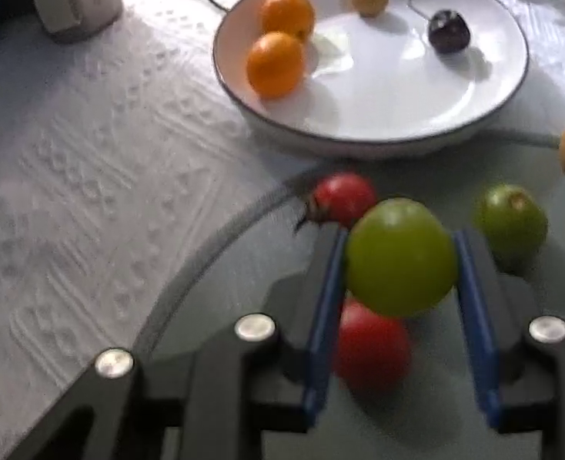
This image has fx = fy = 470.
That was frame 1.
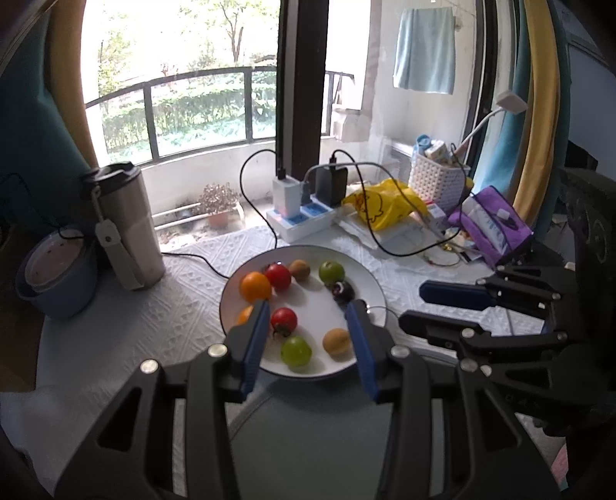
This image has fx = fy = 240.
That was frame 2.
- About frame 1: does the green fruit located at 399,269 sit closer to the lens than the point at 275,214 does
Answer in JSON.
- {"answer": true}
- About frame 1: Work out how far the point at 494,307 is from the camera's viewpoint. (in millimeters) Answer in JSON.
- {"answer_mm": 84}
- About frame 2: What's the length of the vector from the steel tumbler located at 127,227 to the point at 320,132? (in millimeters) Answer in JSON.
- {"answer_mm": 364}
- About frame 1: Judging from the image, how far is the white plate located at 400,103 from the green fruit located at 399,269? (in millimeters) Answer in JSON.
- {"answer_mm": 157}
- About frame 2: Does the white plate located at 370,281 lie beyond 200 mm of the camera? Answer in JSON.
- {"answer": true}
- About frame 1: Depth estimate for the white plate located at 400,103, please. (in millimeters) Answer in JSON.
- {"answer_mm": 237}
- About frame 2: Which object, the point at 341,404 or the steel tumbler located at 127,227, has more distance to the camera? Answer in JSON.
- {"answer": "steel tumbler located at 127,227"}
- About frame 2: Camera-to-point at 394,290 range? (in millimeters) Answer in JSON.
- {"answer_mm": 291}
